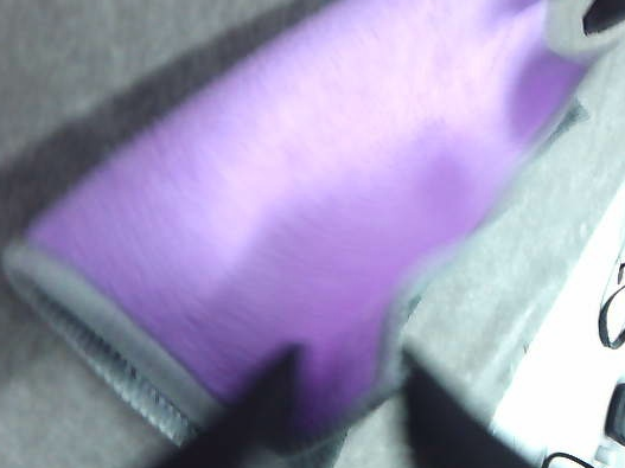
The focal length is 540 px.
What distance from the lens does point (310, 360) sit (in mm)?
111

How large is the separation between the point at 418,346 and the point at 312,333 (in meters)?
0.092

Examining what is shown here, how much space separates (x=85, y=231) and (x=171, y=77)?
0.152 feet

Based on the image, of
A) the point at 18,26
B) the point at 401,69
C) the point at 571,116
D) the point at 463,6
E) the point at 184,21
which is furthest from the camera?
the point at 571,116

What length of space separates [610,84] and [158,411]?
1.196ft

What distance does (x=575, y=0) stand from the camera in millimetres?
301

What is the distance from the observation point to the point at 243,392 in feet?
0.321

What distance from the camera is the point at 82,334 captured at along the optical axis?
0.130 metres

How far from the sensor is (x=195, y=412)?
14.0cm

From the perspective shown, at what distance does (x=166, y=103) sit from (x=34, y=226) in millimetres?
43

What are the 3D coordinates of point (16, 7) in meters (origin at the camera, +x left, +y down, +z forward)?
(0.060, -0.046, 0.114)

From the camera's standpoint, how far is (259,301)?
150 millimetres

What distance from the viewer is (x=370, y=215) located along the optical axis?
7.19 inches

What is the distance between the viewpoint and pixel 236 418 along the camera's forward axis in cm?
8.8

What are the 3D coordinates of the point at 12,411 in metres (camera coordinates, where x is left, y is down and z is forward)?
(0.067, 0.040, 0.127)

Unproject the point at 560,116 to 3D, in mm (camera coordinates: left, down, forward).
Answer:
(-132, -62, 279)

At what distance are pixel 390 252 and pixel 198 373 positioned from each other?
0.085 metres

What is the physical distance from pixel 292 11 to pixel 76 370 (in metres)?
0.115

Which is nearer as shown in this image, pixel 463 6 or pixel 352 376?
pixel 352 376

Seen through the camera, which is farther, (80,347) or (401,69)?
(401,69)

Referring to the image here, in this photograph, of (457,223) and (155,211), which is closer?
(155,211)

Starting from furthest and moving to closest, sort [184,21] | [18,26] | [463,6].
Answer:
[463,6] → [184,21] → [18,26]

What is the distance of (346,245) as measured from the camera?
0.176 metres
